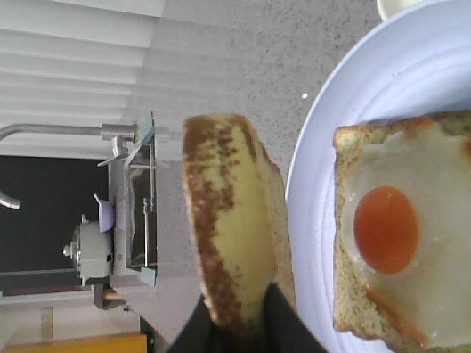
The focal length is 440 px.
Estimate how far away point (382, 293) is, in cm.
19.6
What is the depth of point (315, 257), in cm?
28.6
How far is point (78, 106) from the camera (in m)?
1.376
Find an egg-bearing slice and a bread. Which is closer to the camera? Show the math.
Egg-bearing slice: at (431, 233), depth ≈ 16.8 cm
Bread: at (231, 180), depth ≈ 9.1 cm
Comparison: 9.1 < 16.8
Answer: bread
